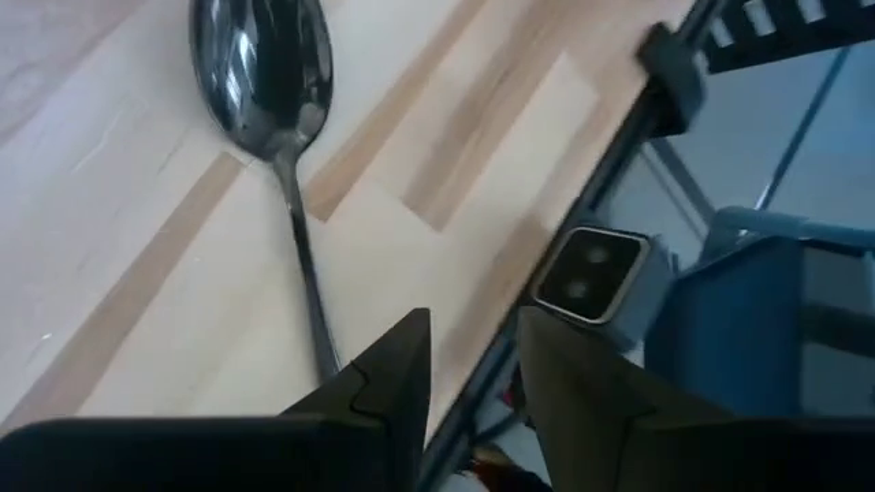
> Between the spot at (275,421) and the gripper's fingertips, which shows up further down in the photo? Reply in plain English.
The spot at (275,421) is further down in the photo.
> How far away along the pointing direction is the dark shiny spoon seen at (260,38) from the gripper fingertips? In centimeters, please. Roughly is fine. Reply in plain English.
The approach depth from the fingertips to the dark shiny spoon seen at (260,38) is about 5 cm.
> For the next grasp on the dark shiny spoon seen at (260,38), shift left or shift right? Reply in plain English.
In the photo, the dark shiny spoon seen at (260,38) is found to the left of the gripper.
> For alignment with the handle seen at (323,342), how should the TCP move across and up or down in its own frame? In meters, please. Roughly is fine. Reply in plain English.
The sideways and vertical offset from the gripper's axis to the handle seen at (323,342) is 0.06 m to the left and 0.04 m down.
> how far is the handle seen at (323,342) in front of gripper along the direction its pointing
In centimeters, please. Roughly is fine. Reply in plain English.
Projected onto the approach axis, the distance from the fingertips to the handle seen at (323,342) comes to 6 cm.
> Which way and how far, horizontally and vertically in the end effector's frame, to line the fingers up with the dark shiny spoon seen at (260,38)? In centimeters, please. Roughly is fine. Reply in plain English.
To line the gripper up with the dark shiny spoon seen at (260,38) in its own frame, it should move 7 cm to the left and 7 cm up.
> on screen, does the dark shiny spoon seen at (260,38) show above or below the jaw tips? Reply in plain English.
The dark shiny spoon seen at (260,38) appears above the jaw tips in the photo.
